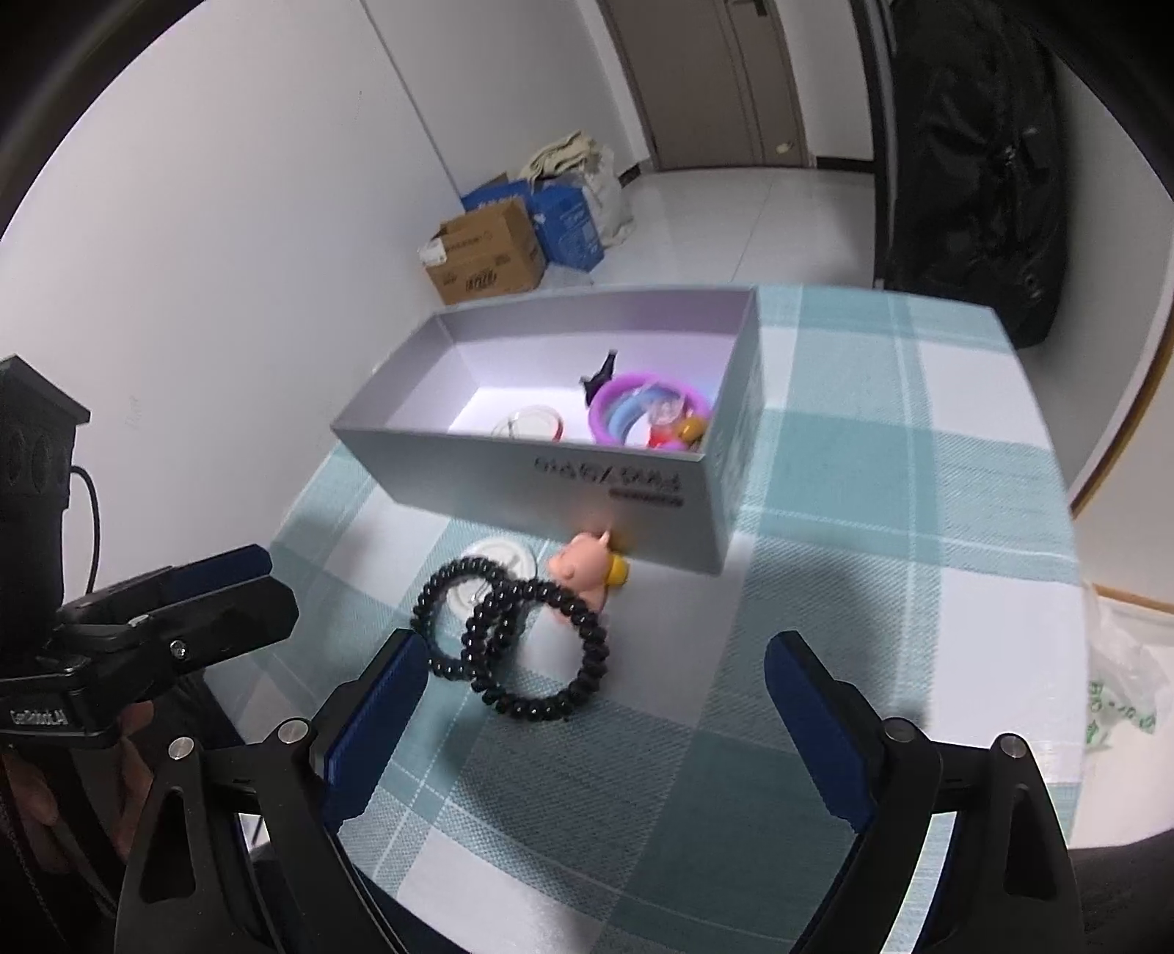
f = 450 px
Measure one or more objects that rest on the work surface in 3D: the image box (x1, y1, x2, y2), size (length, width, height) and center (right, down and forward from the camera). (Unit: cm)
- pink pig figurine: [547, 532, 629, 613], [2.3, 1.8, 2.0], [0.2, 3.4, 16.2] cm

